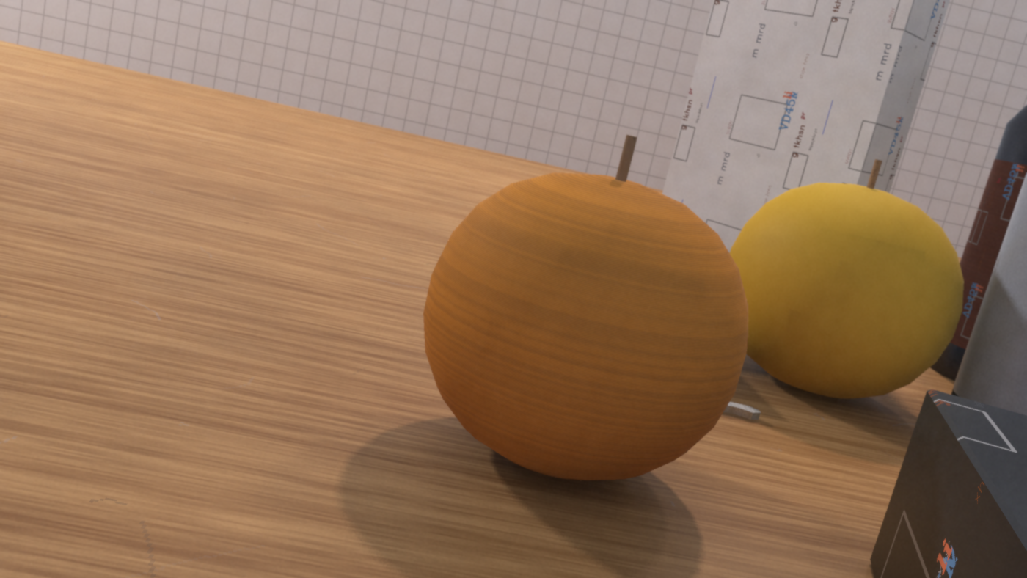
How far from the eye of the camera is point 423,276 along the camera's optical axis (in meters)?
0.39

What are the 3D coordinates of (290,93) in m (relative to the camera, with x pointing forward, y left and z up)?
(1.006, 0.230, 0.201)

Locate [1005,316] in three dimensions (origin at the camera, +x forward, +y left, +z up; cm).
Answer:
(31.6, -15.9, -0.9)

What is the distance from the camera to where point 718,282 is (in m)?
0.20

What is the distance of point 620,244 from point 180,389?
0.11 meters

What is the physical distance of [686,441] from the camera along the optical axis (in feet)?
0.69

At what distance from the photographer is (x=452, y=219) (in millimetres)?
545

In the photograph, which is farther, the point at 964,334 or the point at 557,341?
the point at 964,334

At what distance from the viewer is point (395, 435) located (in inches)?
8.95

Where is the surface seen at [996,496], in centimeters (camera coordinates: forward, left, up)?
(14.8, -7.3, -3.2)

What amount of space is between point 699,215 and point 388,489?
291mm

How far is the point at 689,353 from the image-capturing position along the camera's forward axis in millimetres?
196

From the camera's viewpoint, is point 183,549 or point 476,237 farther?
point 476,237

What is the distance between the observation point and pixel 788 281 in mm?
322

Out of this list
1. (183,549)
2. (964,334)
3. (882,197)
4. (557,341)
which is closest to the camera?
(183,549)

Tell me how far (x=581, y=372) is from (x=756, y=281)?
15.8cm

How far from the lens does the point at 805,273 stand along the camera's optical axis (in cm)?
31.9

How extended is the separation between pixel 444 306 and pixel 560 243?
30mm

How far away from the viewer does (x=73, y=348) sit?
0.768 ft

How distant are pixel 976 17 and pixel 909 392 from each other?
0.78 meters

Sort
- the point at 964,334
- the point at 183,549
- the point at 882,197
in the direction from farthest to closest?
the point at 964,334 > the point at 882,197 > the point at 183,549

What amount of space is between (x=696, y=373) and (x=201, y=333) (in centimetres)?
14.0
